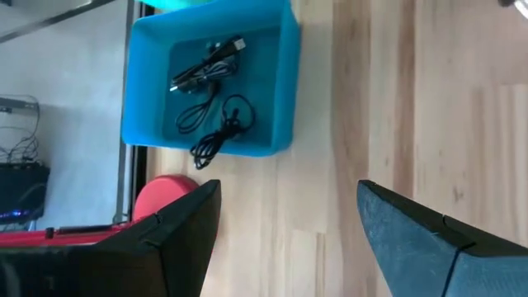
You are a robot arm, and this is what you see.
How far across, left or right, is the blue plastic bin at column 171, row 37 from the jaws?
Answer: 165 millimetres left.
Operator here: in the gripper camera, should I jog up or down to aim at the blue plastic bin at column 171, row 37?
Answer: Up.
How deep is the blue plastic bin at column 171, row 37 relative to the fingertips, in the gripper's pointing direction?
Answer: 370 millimetres.
